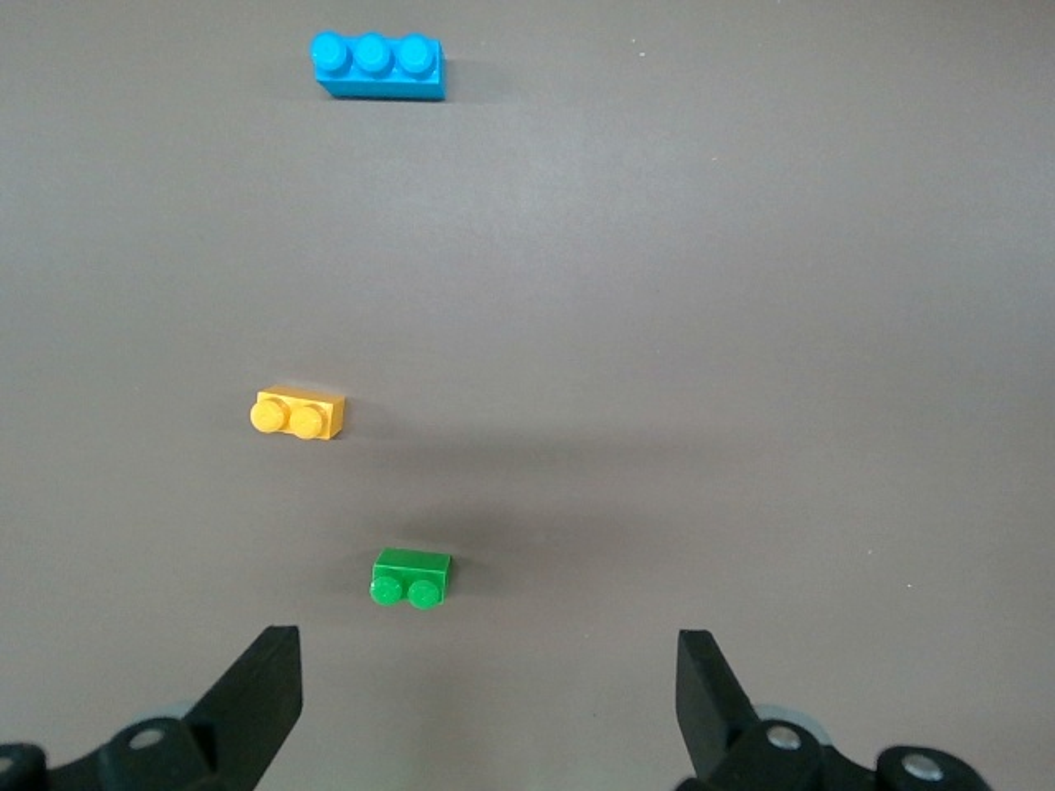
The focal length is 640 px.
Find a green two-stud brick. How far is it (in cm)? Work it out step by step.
Position in the image: (409, 580)
Endpoints: (371, 575), (449, 582)
Size in pixels = √((449 − 371)² + (582 − 575)²) = 78 px
Actual size ≈ 6.7 cm
Distance from the camera = focal length × actual size / size in pixels = 640 × 6.7 / 78 = 55.0 cm
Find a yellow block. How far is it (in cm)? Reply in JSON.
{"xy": [297, 412], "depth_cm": 51.4}
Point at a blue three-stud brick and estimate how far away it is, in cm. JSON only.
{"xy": [379, 65], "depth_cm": 46.5}
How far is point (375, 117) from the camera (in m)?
0.520
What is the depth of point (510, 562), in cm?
58.8
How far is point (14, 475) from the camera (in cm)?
56.4
